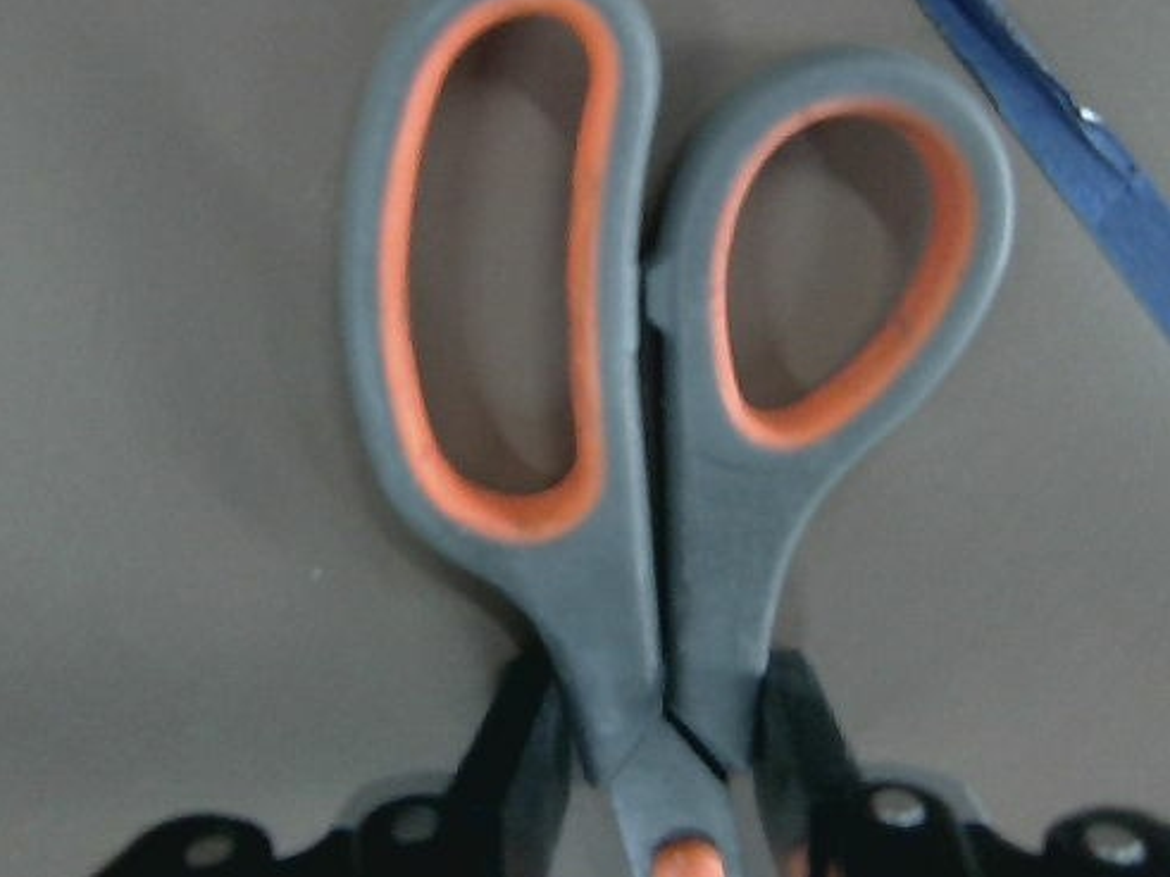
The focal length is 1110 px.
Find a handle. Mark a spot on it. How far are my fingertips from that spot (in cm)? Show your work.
Where the fingertips would meet: pixel (650, 723), depth ≈ 16.0 cm
Handle: pixel (565, 549), depth ≈ 13.4 cm
Ahead = object depth − fingertip depth = 13.4 − 16.0 = -2.6 cm
Right of the fingertips ≈ -1.2 cm
Down from the fingertips ≈ -3.0 cm
Distance = √(ahead² + right² + down²) = √((-2.6)² + (-1.2)² + (-3.0)²) = 4.1 cm
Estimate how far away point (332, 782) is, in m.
0.149
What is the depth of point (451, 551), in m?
0.135
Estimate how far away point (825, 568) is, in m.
0.148
